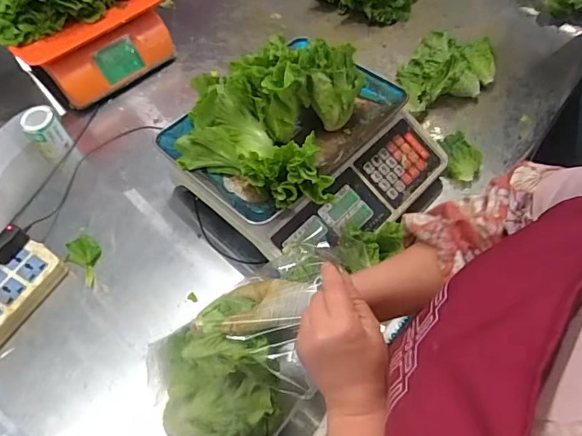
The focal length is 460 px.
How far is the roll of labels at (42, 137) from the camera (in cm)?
81.5
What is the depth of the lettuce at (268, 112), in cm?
62.3
